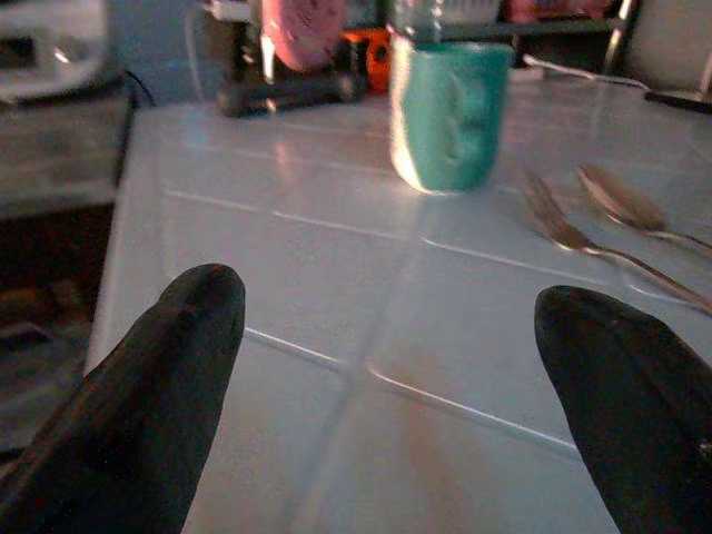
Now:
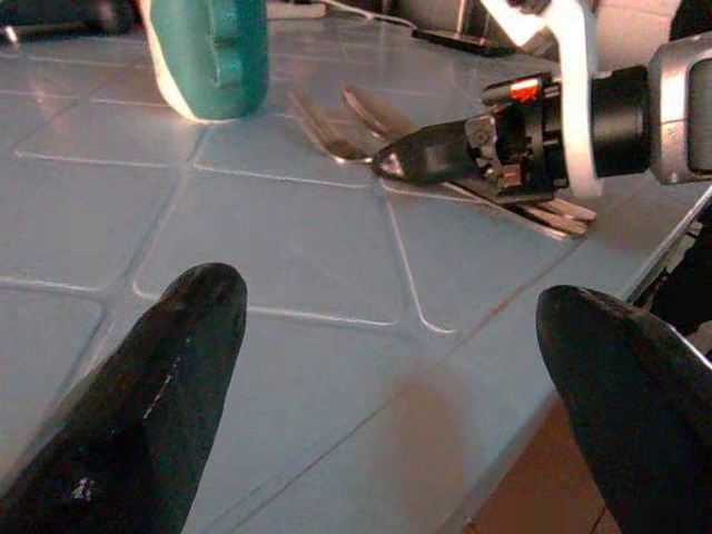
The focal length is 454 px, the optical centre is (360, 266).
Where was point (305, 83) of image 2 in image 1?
[527, 155]
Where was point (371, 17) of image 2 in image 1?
[593, 78]
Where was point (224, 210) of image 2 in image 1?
[453, 293]
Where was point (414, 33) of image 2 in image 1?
[647, 96]
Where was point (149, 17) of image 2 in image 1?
[400, 101]
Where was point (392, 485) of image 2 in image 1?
out of view
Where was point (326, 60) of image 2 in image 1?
[546, 128]
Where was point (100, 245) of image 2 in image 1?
[340, 315]
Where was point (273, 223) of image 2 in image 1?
[504, 315]
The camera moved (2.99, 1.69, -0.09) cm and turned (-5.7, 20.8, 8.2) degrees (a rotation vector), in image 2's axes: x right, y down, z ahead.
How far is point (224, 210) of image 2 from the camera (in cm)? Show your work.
Match in image 1: (453, 293)
Lens distortion: small
Without the rotation = (453, 293) rotated by (5.7, -20.8, -8.2) degrees = (286, 246)
Parallax in x = 286 - 224 = 62 px
Pixels from centre = 286 - 360 = -74 px
Depth = (focal length × move right - pixels from centre × move ahead) / parallax = (454 × 2.99 - (-74) × (-0.09)) / 62 = (1357.46 - 6.66) / 62 = 1350.8 / 62 = 21.8 cm
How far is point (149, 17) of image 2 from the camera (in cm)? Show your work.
Match in image 1: (400, 101)
Lens distortion: small
Without the rotation = (400, 101) rotated by (5.7, -20.8, -8.2) degrees = (200, 46)
Parallax in x = 200 - 149 = 51 px
Pixels from centre = 200 - 360 = -160 px
Depth = (focal length × move right - pixels from centre × move ahead) / parallax = (454 × 2.99 - (-160) × (-0.09)) / 51 = (1357.46 - 14.4) / 51 = 1343.06 / 51 = 26.3 cm
